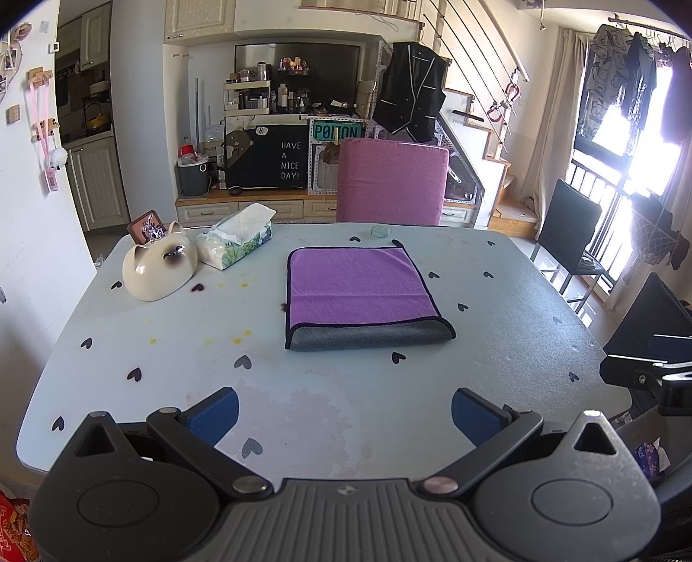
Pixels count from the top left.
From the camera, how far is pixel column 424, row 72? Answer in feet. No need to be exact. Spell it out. five feet
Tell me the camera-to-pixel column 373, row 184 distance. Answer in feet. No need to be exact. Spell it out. seven feet
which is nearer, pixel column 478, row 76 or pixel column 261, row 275 pixel column 261, row 275
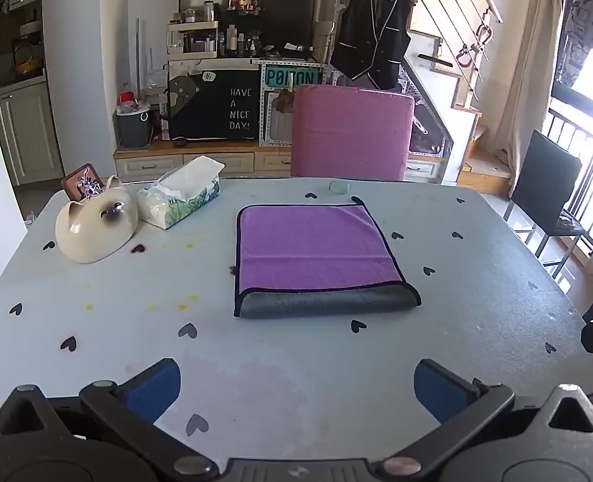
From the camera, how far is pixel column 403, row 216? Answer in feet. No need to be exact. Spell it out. three feet
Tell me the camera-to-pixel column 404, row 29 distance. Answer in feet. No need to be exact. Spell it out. six feet
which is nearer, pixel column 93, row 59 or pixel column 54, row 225 pixel column 54, row 225
